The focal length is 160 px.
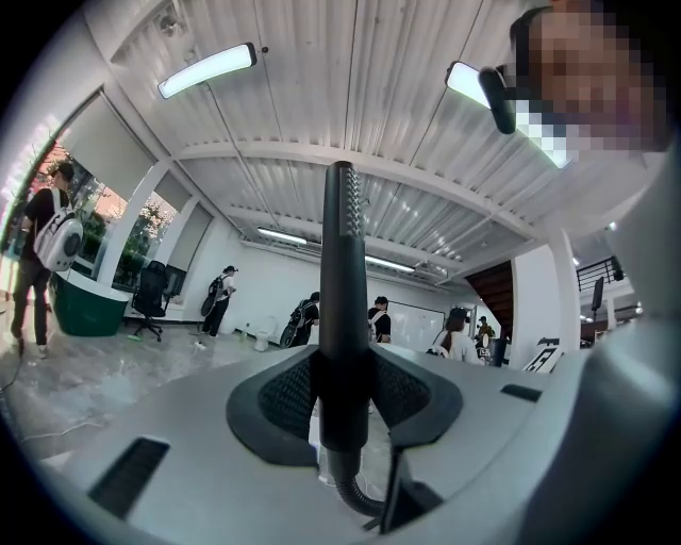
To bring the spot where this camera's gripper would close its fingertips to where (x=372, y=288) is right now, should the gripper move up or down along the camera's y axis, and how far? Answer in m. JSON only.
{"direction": "down", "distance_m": 0.497}

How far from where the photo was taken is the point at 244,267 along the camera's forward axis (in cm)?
427.3

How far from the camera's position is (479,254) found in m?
2.513

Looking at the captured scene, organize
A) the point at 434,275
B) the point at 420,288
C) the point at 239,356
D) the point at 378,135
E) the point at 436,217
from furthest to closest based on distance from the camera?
the point at 420,288 → the point at 434,275 → the point at 239,356 → the point at 436,217 → the point at 378,135

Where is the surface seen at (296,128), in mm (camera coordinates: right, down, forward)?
(-455, -1471, 1335)

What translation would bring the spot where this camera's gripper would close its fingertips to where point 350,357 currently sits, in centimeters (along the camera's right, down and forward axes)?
(-0.2, -0.4, -2.7)

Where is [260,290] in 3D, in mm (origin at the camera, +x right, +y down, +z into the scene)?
(-2189, 588, 4137)

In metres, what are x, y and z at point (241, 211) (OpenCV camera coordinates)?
(-2.226, -1.296, 3.184)

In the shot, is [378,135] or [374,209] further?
[374,209]

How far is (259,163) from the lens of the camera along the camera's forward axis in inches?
74.87

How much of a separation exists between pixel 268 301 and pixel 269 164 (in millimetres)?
3329

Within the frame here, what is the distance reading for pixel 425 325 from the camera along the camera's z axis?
2.618 meters

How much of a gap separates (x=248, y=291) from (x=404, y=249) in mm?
4103

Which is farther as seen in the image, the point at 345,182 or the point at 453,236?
the point at 453,236

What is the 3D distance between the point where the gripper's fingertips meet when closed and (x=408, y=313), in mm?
2921

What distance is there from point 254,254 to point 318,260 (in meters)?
1.968

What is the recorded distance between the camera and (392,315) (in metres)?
2.638

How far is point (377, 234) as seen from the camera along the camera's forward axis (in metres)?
3.012

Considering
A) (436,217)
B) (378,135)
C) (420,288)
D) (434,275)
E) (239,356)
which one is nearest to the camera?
(378,135)

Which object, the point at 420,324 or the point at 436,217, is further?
the point at 420,324

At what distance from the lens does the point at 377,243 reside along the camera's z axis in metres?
3.083

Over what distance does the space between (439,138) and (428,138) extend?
0.357 feet

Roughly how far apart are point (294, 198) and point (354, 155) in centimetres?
144.4

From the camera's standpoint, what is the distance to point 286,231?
148.62 inches

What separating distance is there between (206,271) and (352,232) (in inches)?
177.54

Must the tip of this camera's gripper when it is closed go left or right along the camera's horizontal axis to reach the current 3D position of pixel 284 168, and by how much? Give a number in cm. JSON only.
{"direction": "left", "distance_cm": 76.7}

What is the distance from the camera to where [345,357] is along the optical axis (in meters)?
0.083
